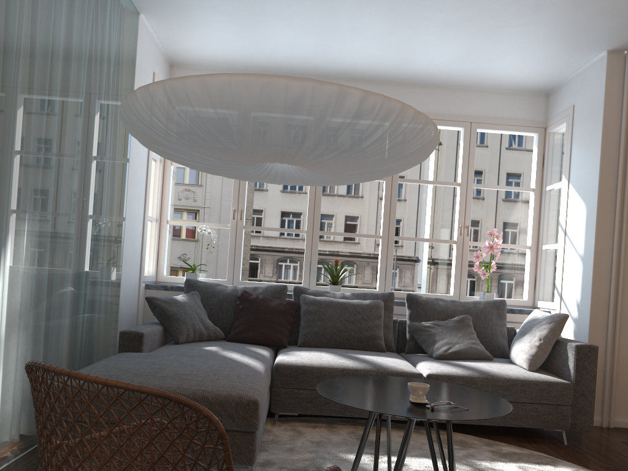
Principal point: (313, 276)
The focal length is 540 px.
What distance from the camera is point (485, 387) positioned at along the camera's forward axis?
11.2ft

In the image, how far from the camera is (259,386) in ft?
8.69

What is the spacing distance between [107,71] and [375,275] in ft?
182

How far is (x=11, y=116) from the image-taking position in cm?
234

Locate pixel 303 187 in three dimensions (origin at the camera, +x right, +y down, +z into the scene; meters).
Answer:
(-1.13, -9.97, 60.80)

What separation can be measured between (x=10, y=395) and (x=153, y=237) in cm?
1768

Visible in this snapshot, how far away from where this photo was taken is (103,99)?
3364 mm

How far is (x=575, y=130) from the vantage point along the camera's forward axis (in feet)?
14.6

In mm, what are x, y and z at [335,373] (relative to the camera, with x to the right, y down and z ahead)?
(136, 611, 3398)

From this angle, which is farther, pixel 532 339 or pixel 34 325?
pixel 532 339

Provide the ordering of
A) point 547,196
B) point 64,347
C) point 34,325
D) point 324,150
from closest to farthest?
point 324,150 → point 34,325 → point 64,347 → point 547,196

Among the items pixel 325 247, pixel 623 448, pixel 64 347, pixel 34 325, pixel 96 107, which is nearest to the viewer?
pixel 34 325

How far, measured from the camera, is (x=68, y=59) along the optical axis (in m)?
2.85

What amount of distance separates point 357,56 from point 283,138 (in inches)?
107

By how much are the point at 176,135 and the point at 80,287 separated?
57.8 inches

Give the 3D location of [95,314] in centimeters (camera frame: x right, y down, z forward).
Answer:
(-140, 25, 349)

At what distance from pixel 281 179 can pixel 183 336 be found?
59.7 inches

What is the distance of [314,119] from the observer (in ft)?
6.44

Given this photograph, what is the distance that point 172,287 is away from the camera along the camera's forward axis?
457cm

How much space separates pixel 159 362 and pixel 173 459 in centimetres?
191

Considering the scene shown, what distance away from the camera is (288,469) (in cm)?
266

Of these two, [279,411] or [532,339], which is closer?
[279,411]

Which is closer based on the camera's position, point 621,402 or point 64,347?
point 64,347
